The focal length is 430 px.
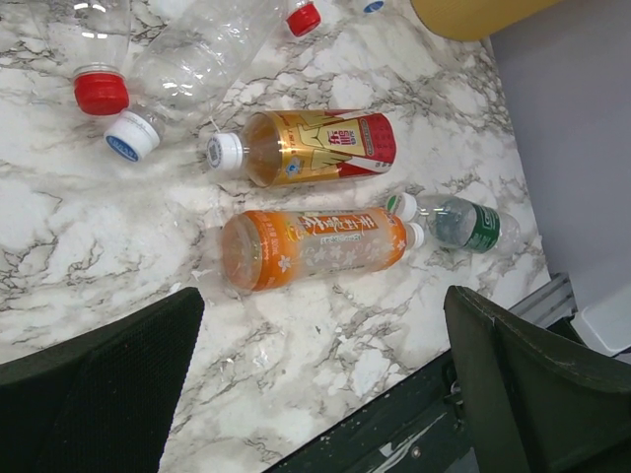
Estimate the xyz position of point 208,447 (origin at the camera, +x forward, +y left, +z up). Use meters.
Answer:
(0.337, 0.083, -0.166)

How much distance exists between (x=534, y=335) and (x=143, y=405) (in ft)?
0.31

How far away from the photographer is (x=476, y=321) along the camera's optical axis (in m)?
0.12

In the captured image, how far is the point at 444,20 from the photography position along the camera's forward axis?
0.60 m

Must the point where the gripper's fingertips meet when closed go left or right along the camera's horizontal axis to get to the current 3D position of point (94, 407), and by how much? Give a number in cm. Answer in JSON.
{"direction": "left", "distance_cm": 4.5}

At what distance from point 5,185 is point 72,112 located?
0.07 metres

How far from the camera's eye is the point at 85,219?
31.2 centimetres

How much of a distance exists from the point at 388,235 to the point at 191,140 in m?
0.20

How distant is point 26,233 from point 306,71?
303mm

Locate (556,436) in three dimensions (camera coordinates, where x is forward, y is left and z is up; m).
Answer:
(0.074, -0.044, -0.037)

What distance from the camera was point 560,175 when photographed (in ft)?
2.39

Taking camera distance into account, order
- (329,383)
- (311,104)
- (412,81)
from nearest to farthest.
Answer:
(329,383)
(311,104)
(412,81)

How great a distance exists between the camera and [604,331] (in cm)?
43.8

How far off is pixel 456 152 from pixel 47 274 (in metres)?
0.52

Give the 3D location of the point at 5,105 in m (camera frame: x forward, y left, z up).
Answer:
(0.295, 0.204, 0.086)

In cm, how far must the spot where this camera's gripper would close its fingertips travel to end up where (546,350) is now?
7.8

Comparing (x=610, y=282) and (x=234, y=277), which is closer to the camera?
(x=234, y=277)

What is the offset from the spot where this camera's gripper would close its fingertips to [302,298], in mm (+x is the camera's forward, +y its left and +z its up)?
(263, 15, -39)

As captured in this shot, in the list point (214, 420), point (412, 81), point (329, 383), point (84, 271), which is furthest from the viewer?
point (412, 81)

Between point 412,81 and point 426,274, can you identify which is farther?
point 412,81

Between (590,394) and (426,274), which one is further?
(426,274)

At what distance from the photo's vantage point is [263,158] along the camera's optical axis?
0.35 meters

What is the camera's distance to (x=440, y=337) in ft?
1.72

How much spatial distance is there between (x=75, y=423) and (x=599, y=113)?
0.81m

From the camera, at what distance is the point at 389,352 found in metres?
0.47

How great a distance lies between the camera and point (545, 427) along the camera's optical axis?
78 mm

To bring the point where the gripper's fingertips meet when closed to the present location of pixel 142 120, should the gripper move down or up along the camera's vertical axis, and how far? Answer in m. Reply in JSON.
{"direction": "up", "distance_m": 0.100}
